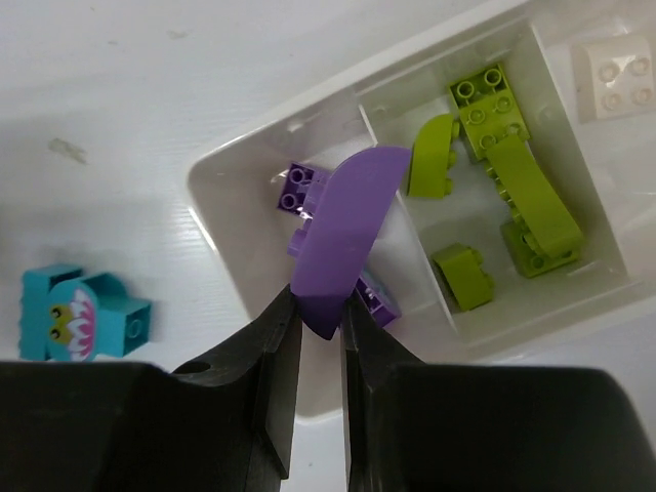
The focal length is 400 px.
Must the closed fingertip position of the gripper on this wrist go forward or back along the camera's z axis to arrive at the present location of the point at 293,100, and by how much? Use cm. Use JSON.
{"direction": "forward", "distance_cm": 2.7}

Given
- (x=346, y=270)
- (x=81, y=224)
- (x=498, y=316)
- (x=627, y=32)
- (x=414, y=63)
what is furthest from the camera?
(x=81, y=224)

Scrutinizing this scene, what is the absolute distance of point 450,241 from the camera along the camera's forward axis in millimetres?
257

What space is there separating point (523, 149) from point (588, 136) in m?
0.07

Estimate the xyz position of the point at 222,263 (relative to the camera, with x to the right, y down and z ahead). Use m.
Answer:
(-0.053, 0.010, 0.186)

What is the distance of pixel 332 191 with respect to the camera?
4.48 inches

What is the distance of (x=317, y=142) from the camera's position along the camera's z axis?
9.17 inches

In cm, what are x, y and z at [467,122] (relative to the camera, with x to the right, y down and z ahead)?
(7.5, -6.9, 22.8)

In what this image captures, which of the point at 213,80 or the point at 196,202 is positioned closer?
the point at 196,202

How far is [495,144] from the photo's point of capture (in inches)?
8.77

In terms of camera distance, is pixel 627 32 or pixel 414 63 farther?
pixel 627 32

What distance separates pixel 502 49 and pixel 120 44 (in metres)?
0.25

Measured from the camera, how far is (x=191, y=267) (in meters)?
0.29

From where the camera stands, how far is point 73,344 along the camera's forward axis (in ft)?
0.89

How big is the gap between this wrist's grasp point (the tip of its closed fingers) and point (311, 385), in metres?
0.08

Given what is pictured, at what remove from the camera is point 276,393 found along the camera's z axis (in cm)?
8.1

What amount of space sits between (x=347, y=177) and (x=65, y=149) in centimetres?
27.2

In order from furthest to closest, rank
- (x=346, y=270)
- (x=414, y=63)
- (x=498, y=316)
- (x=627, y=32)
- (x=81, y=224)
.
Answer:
(x=81, y=224) > (x=627, y=32) > (x=498, y=316) > (x=414, y=63) > (x=346, y=270)

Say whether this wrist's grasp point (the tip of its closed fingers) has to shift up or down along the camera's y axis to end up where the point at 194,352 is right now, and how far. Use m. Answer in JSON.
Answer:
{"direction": "down", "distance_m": 0.061}

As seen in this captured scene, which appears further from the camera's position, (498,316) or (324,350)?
(324,350)

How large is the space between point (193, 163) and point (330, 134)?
0.270ft

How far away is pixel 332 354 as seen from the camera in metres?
0.23

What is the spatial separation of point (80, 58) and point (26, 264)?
0.16 meters

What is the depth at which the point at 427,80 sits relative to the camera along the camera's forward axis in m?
0.21

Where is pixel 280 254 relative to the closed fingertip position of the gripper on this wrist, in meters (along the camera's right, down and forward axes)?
(-0.028, -0.012, 0.093)

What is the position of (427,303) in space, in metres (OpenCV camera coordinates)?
(0.060, 0.041, 0.268)

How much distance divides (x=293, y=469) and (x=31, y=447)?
1.008ft
